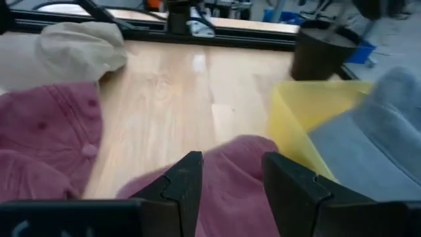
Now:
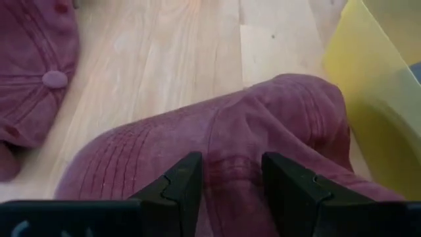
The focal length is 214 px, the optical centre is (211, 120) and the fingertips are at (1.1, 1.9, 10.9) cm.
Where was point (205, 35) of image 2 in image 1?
[188, 113]
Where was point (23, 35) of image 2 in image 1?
[65, 123]
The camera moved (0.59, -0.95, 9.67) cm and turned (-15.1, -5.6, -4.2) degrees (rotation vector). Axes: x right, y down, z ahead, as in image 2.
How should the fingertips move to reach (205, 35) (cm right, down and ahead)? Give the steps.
In image 1: (188, 113)
Lens distortion: small
With the camera's turn undone = (188, 113) rotated by (15.1, 5.6, 4.2) degrees = (211, 54)
Parallax in y = 54 - 35 = 19 px
Pixels from centre = 54 - 120 = -66 px
Depth = (focal length × move down - pixels from centre × move ahead) / parallax = (214 × (-0.95) - (-66) × 9.67) / 19 = (-203.3 - (-638.22)) / 19 = 434.92 / 19 = 22.9 cm
Right of the camera = (x - centre x) × depth / focal length = (205 - 211) × 22.9 / 214 = -0.6 cm
Down from the camera = (y - centre y) × depth / focal length = (35 - 120) × 22.9 / 214 = -9.1 cm
Offset = (right, down, depth) - fingertips = (-0.6, -9.1, 22.9) - (1.1, 1.9, 10.9) = (-1.7, -11.0, 12.0) cm
Is that point where the fingertips would close? no
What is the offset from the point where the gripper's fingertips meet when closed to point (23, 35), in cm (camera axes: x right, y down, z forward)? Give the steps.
In image 1: (65, 123)
Lens distortion: small
With the camera's turn undone = (65, 123) rotated by (15.1, 5.6, 4.2) degrees = (91, 57)
Parallax in x = 91 - 23 = 68 px
Pixels from centre = 91 - 211 = -120 px
Depth = (focal length × move right - pixels from centre × move ahead) / parallax = (214 × 0.59 - (-120) × 9.67) / 68 = (126.26 - (-1160.4)) / 68 = 1286.66 / 68 = 18.9 cm
Right of the camera ≈ -16.9 cm
Down from the camera ≈ -7.6 cm
Offset = (right, down, depth) - fingertips = (-16.9, -7.6, 18.9) - (1.1, 1.9, 10.9) = (-18.0, -9.5, 8.0) cm
Is that point where the fingertips would close? no
